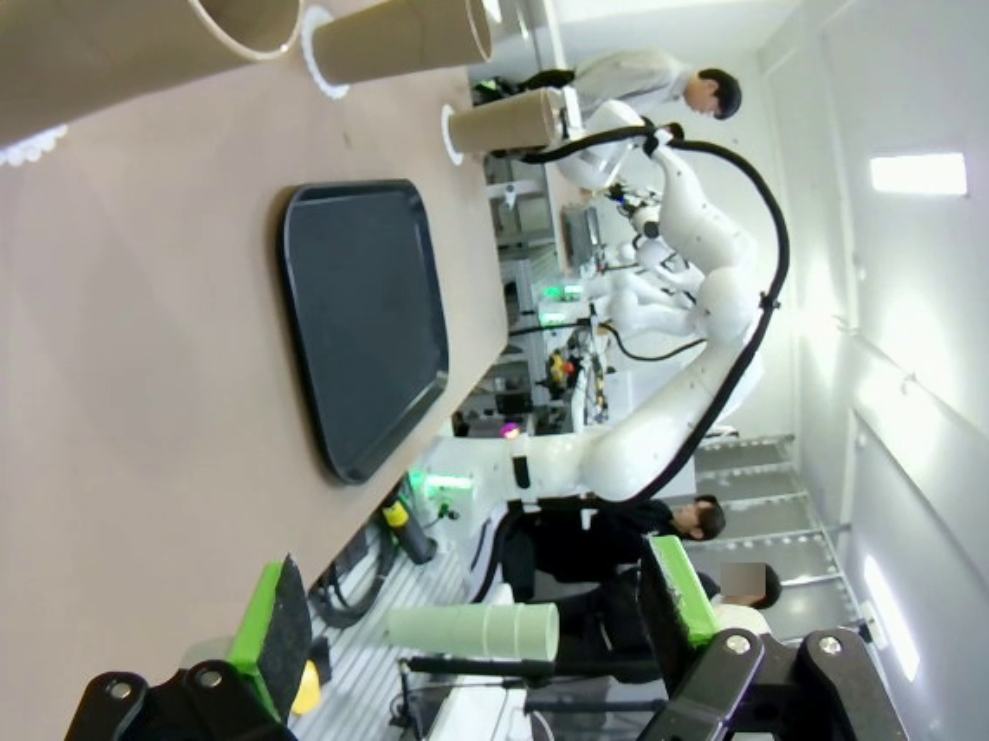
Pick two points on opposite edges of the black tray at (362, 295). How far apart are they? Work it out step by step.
Actual span: about 26.3 cm
Edge pixels: (344, 184), (390, 452)
Span in pixels = sqrt((390 - 344)^2 + (452 - 184)^2) = 272 px
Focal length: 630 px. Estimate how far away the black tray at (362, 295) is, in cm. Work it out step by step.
Distance = focal length * actual span / span in pixels = 630 * 26.3 / 272 = 60.9 cm
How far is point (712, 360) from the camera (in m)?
0.965
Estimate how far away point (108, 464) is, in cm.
30.1
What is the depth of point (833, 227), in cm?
344.9
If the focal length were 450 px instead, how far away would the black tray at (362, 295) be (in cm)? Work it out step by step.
Distance = focal length * actual span / span in pixels = 450 * 26.3 / 272 = 43.5 cm
